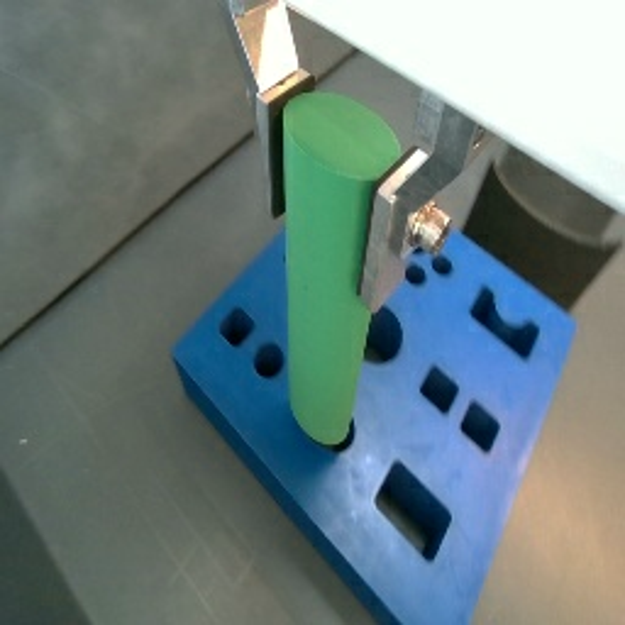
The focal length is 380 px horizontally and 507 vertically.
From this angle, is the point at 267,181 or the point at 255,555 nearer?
the point at 267,181

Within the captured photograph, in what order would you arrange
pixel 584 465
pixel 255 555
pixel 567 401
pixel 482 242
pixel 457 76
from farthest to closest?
pixel 482 242
pixel 567 401
pixel 584 465
pixel 255 555
pixel 457 76

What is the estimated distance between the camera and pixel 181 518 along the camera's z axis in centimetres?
27.5

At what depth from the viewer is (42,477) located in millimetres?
282

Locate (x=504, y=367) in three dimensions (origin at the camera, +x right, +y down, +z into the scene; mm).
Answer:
(149, 29, 285)

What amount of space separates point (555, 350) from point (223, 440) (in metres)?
0.27

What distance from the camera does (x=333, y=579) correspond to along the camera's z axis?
0.26 metres

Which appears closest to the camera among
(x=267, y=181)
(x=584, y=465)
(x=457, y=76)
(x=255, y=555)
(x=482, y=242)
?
(x=457, y=76)

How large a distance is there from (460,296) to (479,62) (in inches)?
10.26

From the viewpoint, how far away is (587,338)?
361 mm

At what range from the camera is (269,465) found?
0.24 m

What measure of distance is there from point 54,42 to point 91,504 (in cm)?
29.7

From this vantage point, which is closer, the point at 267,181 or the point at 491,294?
the point at 267,181

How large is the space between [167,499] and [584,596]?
0.30 m

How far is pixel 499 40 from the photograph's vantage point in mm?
68

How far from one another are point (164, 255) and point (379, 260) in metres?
0.31

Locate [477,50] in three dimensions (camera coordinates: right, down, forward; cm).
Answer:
(3.2, -3.7, 7.0)

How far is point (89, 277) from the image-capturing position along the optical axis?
36.4 cm

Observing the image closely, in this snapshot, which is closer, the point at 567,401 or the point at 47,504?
the point at 47,504

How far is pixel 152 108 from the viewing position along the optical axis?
38.7cm

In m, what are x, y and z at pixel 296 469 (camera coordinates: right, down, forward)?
(-0.005, 0.074, 0.244)

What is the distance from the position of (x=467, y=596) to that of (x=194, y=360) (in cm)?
20.7

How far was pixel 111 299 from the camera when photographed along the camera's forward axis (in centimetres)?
35.4
